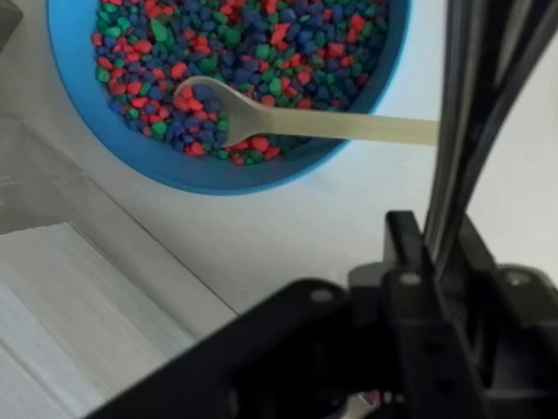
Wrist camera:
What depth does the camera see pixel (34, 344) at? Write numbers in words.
Twenty-five centimetres
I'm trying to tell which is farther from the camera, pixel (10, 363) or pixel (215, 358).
Pixel (10, 363)
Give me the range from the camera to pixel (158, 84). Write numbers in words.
Thirty-two centimetres
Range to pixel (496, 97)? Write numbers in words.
Twelve centimetres
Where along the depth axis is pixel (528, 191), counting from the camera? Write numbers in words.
Thirty-one centimetres
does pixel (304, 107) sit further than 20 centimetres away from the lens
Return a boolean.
True
